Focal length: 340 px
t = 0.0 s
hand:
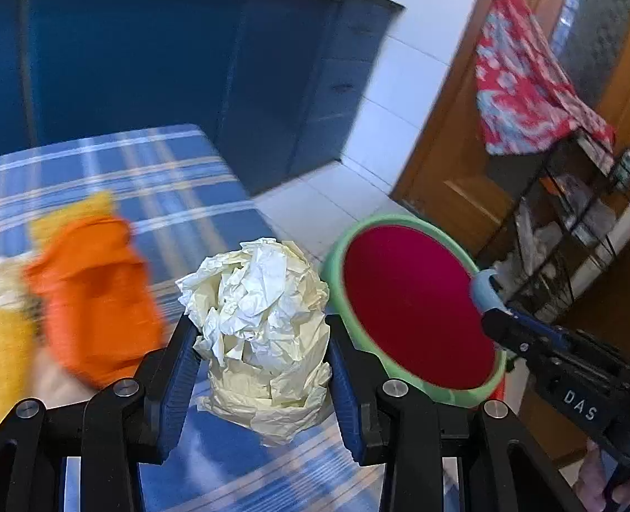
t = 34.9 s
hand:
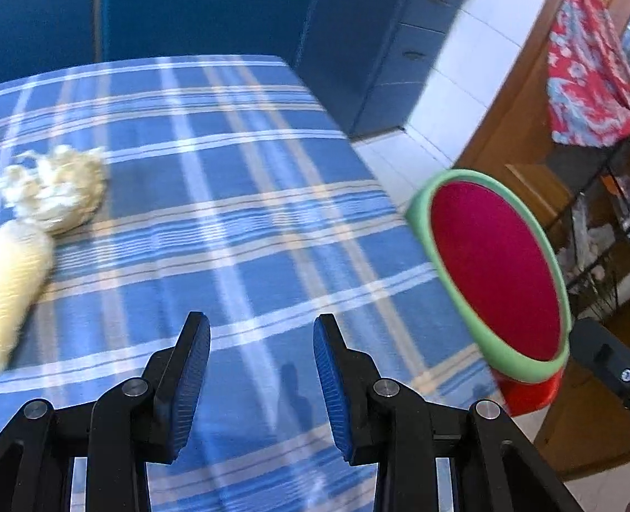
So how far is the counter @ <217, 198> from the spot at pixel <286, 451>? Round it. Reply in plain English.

The distance separating the counter @ <217, 198> and the spot at pixel <286, 451> is roughly 16 cm.

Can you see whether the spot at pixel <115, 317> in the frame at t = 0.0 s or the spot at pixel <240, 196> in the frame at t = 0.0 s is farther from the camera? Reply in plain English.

Comparing the spot at pixel <240, 196> in the frame at t = 0.0 s and the spot at pixel <115, 317> in the frame at t = 0.0 s, the more distant object is the spot at pixel <240, 196> in the frame at t = 0.0 s.

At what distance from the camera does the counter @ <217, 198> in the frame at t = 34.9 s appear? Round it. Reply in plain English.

The distance between the lens and the counter @ <217, 198> in the frame at t = 34.9 s is 22 cm.

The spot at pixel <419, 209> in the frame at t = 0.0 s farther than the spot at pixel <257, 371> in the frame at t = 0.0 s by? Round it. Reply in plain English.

Subtracting the depth of the spot at pixel <257, 371> in the frame at t = 0.0 s from that of the spot at pixel <419, 209> in the frame at t = 0.0 s gives 135 cm.

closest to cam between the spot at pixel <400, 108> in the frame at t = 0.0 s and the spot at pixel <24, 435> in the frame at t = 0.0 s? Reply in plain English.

The spot at pixel <400, 108> in the frame at t = 0.0 s and the spot at pixel <24, 435> in the frame at t = 0.0 s differ in depth, and the closer of them is the spot at pixel <24, 435> in the frame at t = 0.0 s.

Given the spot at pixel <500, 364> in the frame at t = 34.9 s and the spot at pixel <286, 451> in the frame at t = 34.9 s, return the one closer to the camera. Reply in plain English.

The spot at pixel <500, 364> in the frame at t = 34.9 s and the spot at pixel <286, 451> in the frame at t = 34.9 s differ in depth, and the closer of them is the spot at pixel <286, 451> in the frame at t = 34.9 s.

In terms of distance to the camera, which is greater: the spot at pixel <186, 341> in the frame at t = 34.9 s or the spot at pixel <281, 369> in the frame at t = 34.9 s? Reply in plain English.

Of the spot at pixel <186, 341> in the frame at t = 34.9 s and the spot at pixel <281, 369> in the frame at t = 34.9 s, the more remote from the camera is the spot at pixel <281, 369> in the frame at t = 34.9 s.

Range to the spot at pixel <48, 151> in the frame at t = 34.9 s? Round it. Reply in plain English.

Relative to the camera, the spot at pixel <48, 151> in the frame at t = 34.9 s sits at a depth of 20 cm.

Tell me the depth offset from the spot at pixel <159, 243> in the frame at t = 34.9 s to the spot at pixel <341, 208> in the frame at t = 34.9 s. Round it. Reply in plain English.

The depth of the spot at pixel <341, 208> in the frame at t = 34.9 s exceeds that of the spot at pixel <159, 243> in the frame at t = 34.9 s by 6 cm.

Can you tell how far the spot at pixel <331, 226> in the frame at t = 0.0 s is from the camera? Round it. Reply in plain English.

The camera sees the spot at pixel <331, 226> in the frame at t = 0.0 s at a depth of 124 cm.

